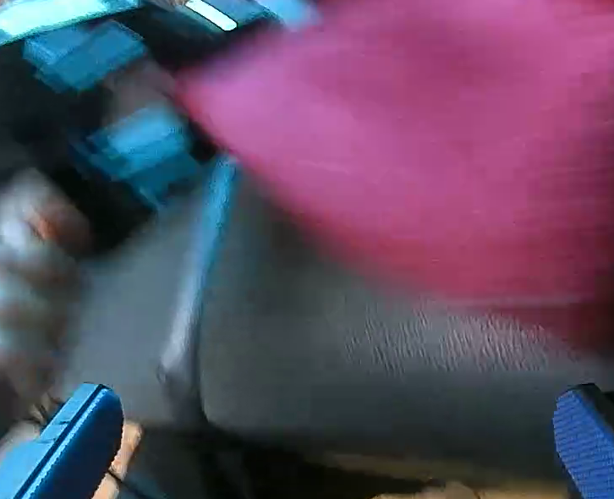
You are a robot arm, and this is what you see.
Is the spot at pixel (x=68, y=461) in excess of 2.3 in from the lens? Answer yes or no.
yes
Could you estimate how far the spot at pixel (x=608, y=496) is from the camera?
~7.9 cm
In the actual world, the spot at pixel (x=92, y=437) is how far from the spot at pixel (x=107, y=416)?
~1.1 cm
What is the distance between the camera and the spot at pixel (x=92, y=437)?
~10.3 cm
